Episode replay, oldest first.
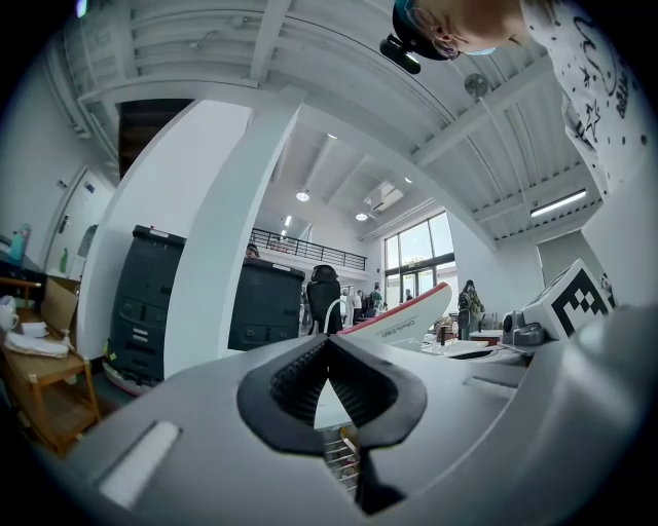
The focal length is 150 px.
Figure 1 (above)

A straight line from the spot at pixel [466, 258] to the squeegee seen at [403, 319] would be 5.51 metres long.
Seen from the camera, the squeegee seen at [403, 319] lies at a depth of 0.16 metres.
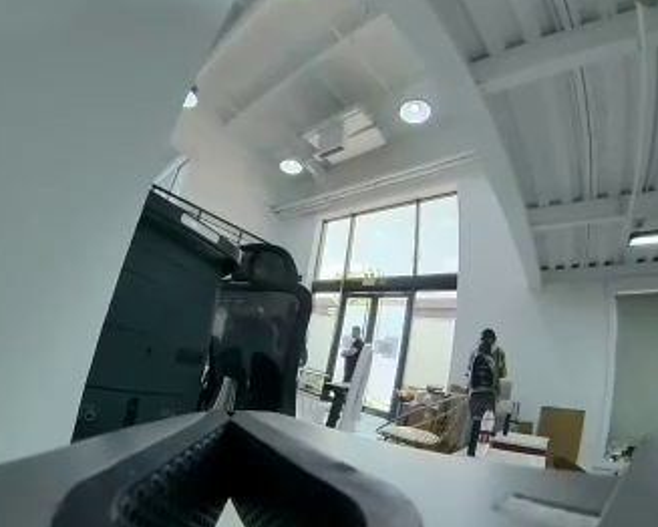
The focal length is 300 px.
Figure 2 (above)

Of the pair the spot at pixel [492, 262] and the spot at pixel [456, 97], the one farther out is the spot at pixel [492, 262].
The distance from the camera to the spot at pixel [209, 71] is 5.13 metres.
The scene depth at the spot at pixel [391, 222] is 6.90 metres.
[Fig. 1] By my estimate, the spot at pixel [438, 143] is 1.25 metres from the camera.
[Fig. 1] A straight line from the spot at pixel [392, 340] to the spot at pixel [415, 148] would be 2.21 metres long.
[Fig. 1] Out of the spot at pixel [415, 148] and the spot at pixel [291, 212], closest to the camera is the spot at pixel [415, 148].
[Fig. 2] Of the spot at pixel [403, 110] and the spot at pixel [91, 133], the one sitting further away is the spot at pixel [403, 110].
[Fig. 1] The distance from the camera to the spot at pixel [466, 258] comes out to 3.80 metres.
